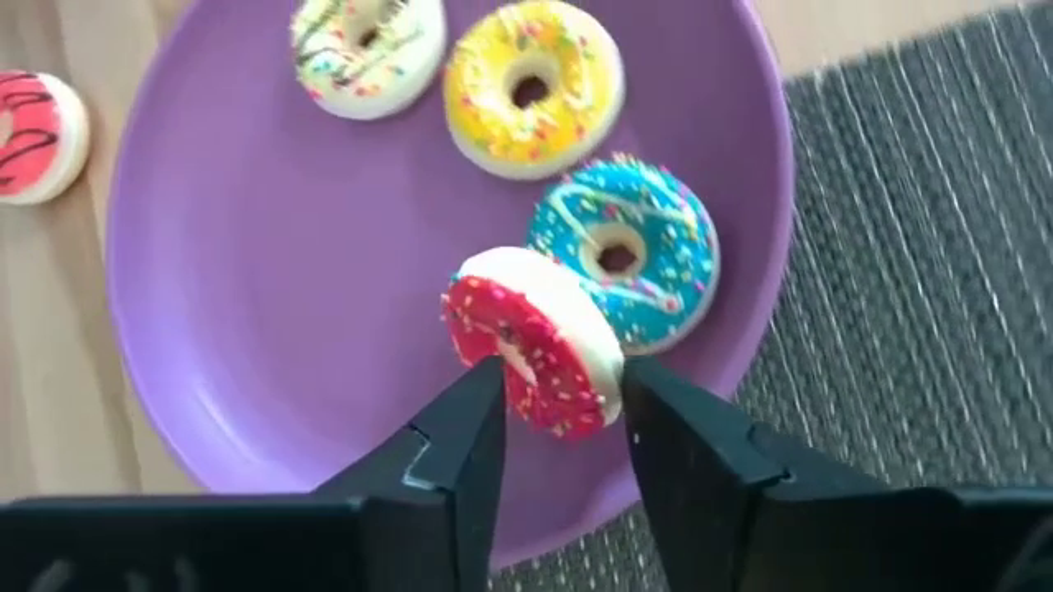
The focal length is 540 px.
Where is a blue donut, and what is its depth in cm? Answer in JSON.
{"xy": [619, 206], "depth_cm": 12.6}
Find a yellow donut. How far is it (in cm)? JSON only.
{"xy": [538, 40], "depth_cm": 14.1}
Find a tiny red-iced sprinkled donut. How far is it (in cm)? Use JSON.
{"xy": [41, 107], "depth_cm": 19.3}
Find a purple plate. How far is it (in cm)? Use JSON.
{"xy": [301, 219], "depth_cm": 17.2}
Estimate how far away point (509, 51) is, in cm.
14.3
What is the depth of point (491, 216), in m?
0.16
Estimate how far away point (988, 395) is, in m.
0.13
